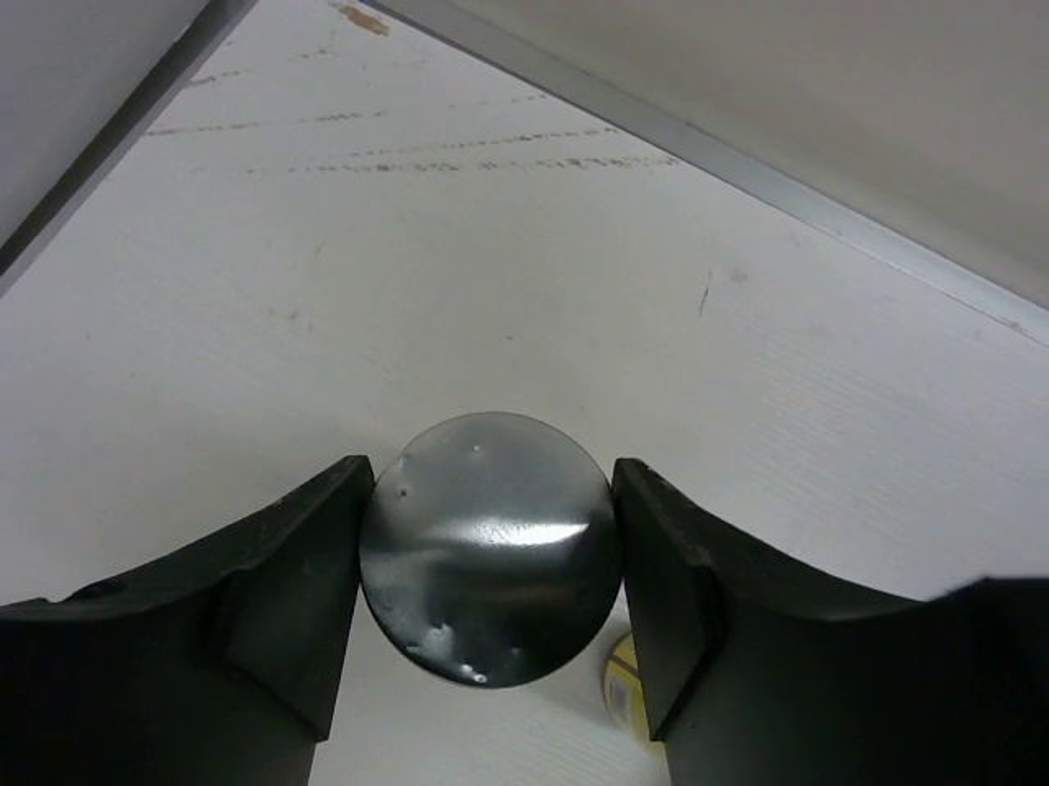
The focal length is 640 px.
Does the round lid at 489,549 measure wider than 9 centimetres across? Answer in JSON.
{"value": false}
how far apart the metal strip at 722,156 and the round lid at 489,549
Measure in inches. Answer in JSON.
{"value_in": 11.6}
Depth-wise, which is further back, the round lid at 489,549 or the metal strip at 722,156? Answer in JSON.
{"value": "metal strip"}
